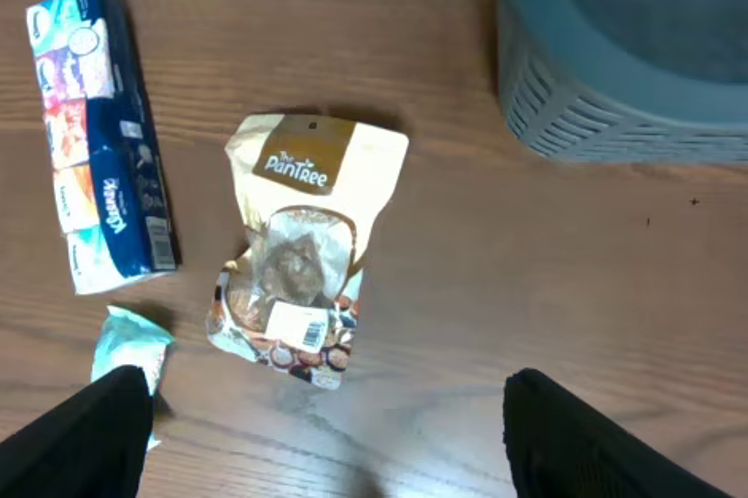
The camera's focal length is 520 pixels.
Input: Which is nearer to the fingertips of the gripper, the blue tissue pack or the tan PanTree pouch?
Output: The tan PanTree pouch.
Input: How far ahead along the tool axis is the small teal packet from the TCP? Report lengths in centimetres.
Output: 26.1cm.
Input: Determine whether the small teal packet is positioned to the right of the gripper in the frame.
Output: No.
